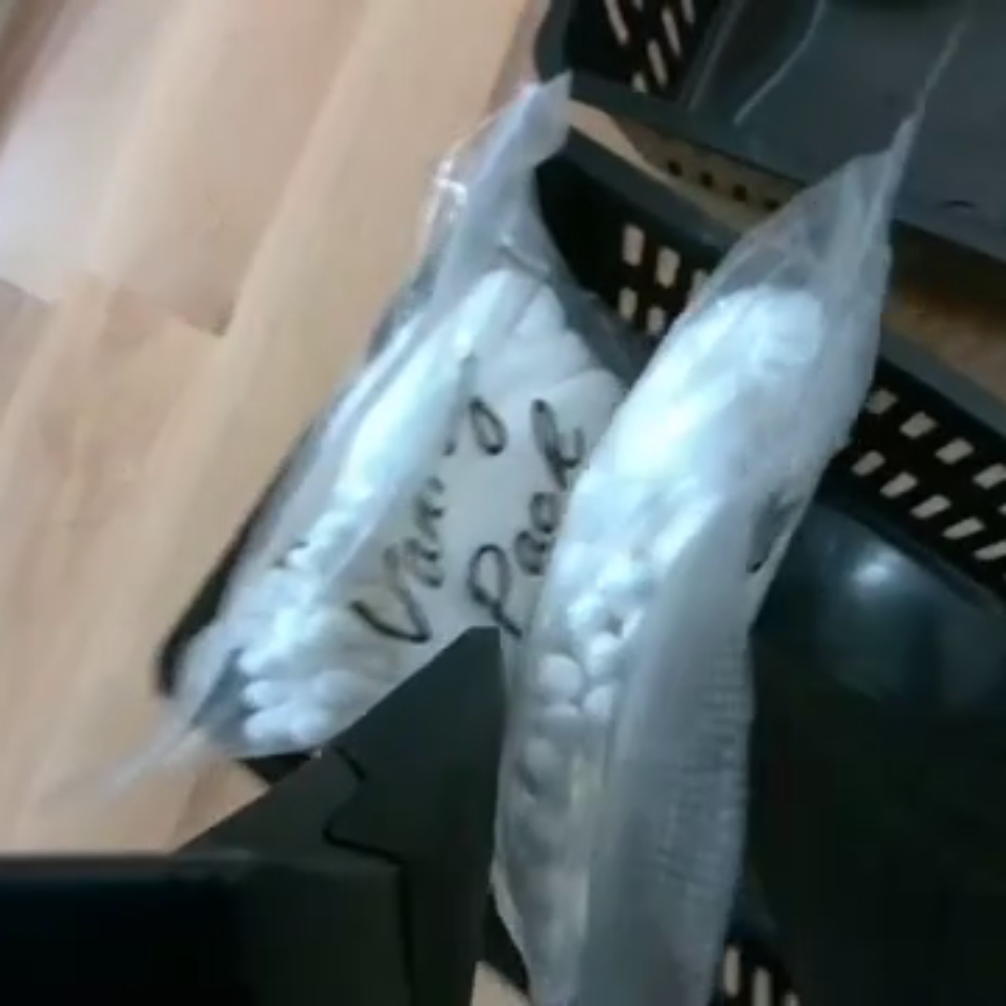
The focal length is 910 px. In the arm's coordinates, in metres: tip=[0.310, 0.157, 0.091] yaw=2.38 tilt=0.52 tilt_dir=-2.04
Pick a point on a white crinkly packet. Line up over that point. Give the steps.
White crinkly packet: at (641, 658)
Going straight down, the gripper lands at: (613, 669)
Offset right in the image ≈ 0.004 m
Offset up in the image ≈ 0.001 m
Image right, in the arm's axes = (cos(yaw), sin(yaw)) = (cos(2.38), sin(2.38)) = (-0.724, 0.690)
Image up, in the arm's axes = (-sin(yaw), cos(yaw)) = (-0.690, -0.724)
Move = offset right × image right + offset up × image up = 0.004 × (-0.724, 0.690) + 0.001 × (-0.690, -0.724) = (-0.004, 0.002) m
Target = tip + move = (0.310, 0.157) + (-0.004, 0.002) = (0.306, 0.159) m
Length of the move = √((-0.004)² + 0.002²) = 0.004 m
Lined up before the move (within 0.02 m)? 0.004 < 0.02, so yes
